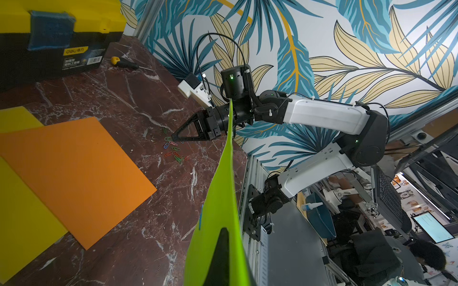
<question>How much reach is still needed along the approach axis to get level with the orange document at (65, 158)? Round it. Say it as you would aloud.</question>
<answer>Eighteen centimetres</answer>
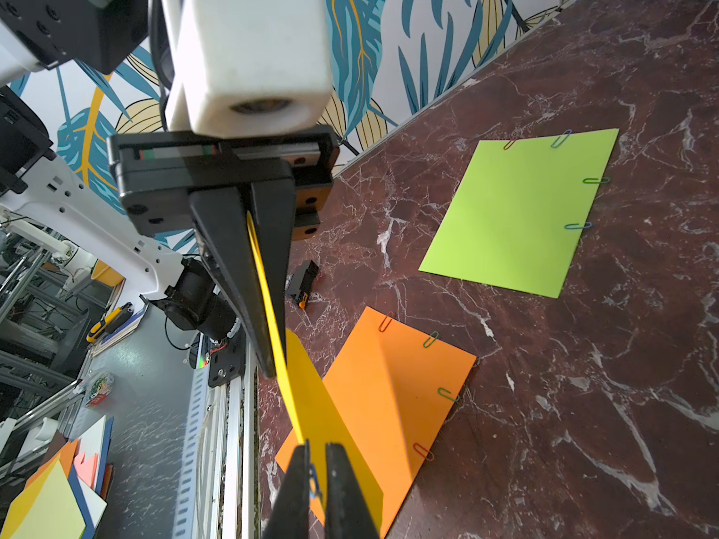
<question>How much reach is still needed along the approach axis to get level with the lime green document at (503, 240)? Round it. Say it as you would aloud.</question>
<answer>Twenty-eight centimetres</answer>
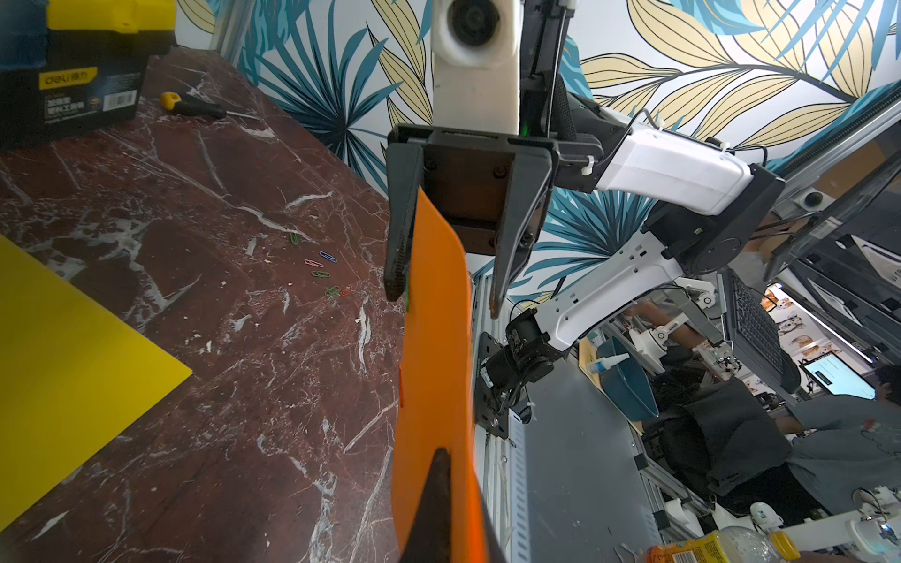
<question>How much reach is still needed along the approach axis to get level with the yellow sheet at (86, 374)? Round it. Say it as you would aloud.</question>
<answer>Thirteen centimetres</answer>
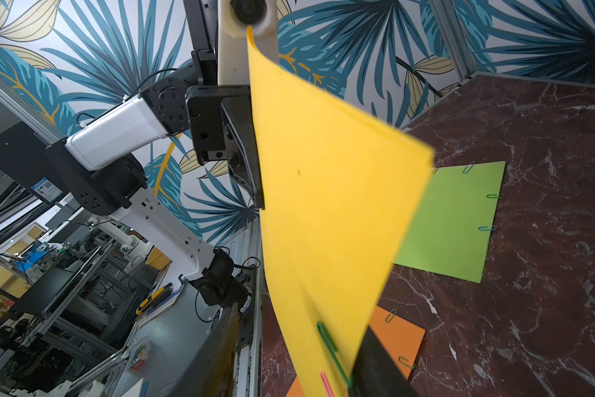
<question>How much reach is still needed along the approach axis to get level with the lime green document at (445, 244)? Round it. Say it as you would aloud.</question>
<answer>Twenty-four centimetres</answer>
